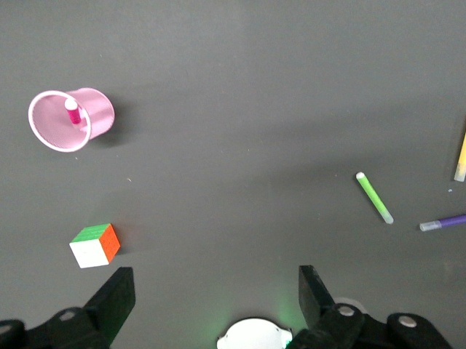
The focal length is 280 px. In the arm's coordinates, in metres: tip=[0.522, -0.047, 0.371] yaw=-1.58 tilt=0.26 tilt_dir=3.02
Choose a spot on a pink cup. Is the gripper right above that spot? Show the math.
Pink cup: pixel (52, 126)
Spot straight below the gripper: (235, 142)
Offset right in the image ≈ -0.287 m
Offset up in the image ≈ 0.044 m
Image right, in the arm's axes = (cos(yaw), sin(yaw)) = (cos(-1.58), sin(-1.58)) = (-0.009, -1.000)
Image up, in the arm's axes = (-sin(yaw), cos(yaw)) = (1.000, -0.009)
Move = offset right * image right + offset up * image up = -0.287 * (-0.009, -1.000) + 0.044 * (1.000, -0.009) = (0.047, 0.287) m
New position = tip + move = (0.522, -0.047) + (0.047, 0.287) = (0.569, 0.240) m
Length of the move = sqrt(0.047^2 + 0.287^2) = 0.291 m
Lined up (within 0.02 m)? 0.291 >= 0.02, so no
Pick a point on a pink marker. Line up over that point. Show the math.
Pink marker: pixel (71, 108)
Spot straight below the gripper: (235, 142)
Offset right in the image ≈ -0.226 m
Offset up in the image ≈ 0.076 m
Image right, in the arm's axes = (cos(yaw), sin(yaw)) = (cos(-1.58), sin(-1.58)) = (-0.009, -1.000)
Image up, in the arm's axes = (-sin(yaw), cos(yaw)) = (1.000, -0.009)
Move = offset right * image right + offset up * image up = -0.226 * (-0.009, -1.000) + 0.076 * (1.000, -0.009) = (0.078, 0.225) m
New position = tip + move = (0.522, -0.047) + (0.078, 0.225) = (0.600, 0.178) m
Length of the move = sqrt(0.078^2 + 0.225^2) = 0.238 m
Lined up before the move (within 0.02 m)? 0.238 >= 0.02, so no
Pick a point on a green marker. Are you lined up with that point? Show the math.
Green marker: pixel (361, 177)
Spot straight below the gripper: (235, 142)
Offset right in the image ≈ 0.236 m
Offset up in the image ≈ -0.070 m
Image right, in the arm's axes = (cos(yaw), sin(yaw)) = (cos(-1.58), sin(-1.58)) = (-0.009, -1.000)
Image up, in the arm's axes = (-sin(yaw), cos(yaw)) = (1.000, -0.009)
Move = offset right * image right + offset up * image up = 0.236 * (-0.009, -1.000) + (-0.070) * (1.000, -0.009) = (-0.072, -0.235) m
New position = tip + move = (0.522, -0.047) + (-0.072, -0.235) = (0.450, -0.282) m
Length of the move = sqrt((-0.072)^2 + (-0.235)^2) = 0.246 m
Lined up (within 0.02 m)? 0.246 >= 0.02, so no
